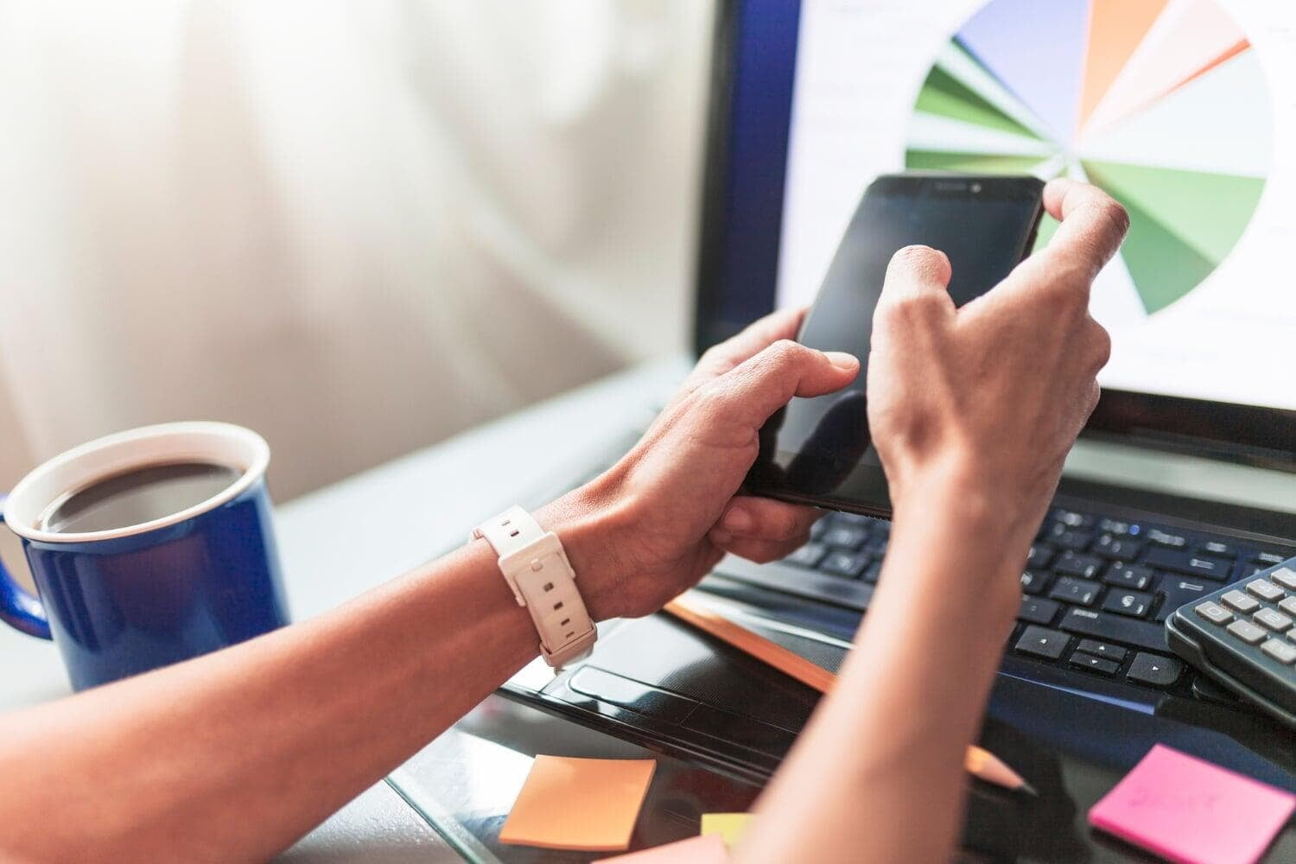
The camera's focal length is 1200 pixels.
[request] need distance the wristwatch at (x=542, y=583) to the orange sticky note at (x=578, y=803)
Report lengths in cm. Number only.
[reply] 9.5
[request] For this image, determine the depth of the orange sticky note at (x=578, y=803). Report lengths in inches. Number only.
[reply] 17.9
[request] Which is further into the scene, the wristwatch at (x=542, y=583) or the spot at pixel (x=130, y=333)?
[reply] spot at pixel (x=130, y=333)
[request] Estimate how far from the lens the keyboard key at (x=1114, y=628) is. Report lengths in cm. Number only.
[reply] 50.7
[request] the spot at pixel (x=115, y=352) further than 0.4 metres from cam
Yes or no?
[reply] Yes
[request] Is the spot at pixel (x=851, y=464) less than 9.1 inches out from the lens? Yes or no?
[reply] No
